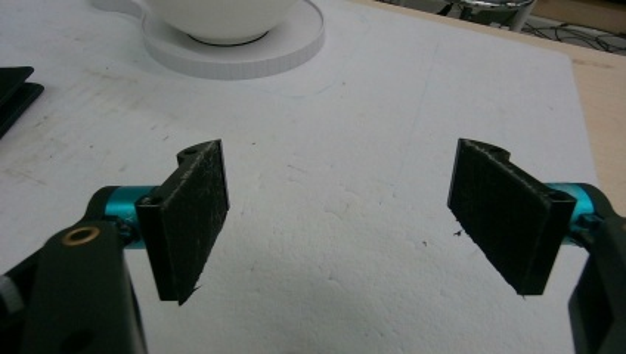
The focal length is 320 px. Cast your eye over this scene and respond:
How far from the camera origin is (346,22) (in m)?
0.336

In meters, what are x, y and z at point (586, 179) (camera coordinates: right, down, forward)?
(0.177, 0.001, 0.204)

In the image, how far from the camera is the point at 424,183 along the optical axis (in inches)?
7.66

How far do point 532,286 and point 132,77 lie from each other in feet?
0.923

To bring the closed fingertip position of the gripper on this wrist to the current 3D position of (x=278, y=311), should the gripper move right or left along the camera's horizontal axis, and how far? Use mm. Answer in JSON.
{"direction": "left", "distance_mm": 24}

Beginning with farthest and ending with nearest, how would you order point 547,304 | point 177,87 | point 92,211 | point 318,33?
point 318,33 → point 177,87 → point 547,304 → point 92,211

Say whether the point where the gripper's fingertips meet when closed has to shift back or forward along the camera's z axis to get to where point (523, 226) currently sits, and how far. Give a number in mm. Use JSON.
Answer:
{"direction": "back", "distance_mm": 32}

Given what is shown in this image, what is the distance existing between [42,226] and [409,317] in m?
0.186

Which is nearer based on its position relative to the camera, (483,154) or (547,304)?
(483,154)

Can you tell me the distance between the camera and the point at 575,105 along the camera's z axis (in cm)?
25.9

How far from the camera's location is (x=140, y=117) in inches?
8.70

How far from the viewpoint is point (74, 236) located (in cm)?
7.0

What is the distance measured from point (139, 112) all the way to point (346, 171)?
0.494 ft

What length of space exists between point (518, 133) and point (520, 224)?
18.4cm

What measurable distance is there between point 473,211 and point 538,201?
0.026m

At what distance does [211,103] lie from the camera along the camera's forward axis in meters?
0.234

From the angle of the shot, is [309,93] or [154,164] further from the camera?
[309,93]

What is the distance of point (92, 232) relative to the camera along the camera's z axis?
7.2cm

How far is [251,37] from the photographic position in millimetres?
263

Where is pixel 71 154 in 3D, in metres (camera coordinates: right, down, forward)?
(-0.148, -0.015, 0.195)

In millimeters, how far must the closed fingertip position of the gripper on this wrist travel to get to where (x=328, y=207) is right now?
68

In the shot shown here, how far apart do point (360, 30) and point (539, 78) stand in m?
0.171

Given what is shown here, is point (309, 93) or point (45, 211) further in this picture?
point (309, 93)

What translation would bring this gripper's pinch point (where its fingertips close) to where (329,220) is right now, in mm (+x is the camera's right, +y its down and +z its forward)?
(1, 15, 62)

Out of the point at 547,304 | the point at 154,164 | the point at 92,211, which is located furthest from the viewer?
the point at 154,164

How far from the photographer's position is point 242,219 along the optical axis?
17.2 cm

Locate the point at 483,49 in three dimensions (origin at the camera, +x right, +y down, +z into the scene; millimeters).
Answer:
(169, -127, 313)
